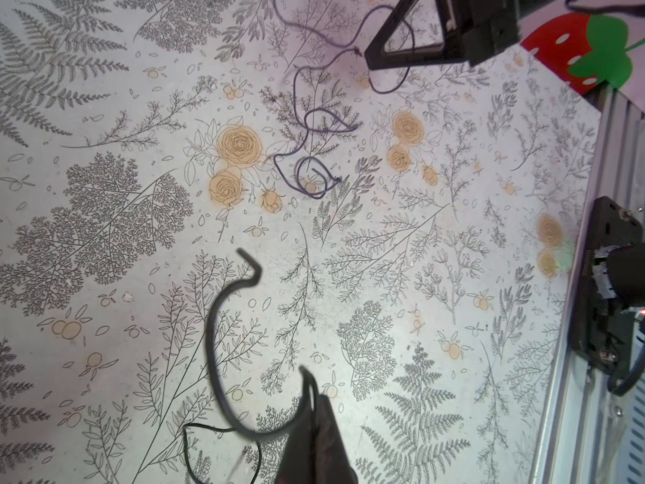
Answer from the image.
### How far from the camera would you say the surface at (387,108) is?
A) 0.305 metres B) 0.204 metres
A)

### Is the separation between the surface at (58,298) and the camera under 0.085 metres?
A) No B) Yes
A)

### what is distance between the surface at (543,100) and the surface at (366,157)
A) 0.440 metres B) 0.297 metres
B)

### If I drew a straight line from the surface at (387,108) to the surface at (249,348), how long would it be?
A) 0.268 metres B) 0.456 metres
A)

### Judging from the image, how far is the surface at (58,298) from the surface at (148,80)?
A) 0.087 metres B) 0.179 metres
B)

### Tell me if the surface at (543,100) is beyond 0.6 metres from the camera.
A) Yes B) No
B)

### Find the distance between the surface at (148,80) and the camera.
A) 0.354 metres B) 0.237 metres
B)

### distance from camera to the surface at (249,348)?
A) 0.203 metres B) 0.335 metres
A)

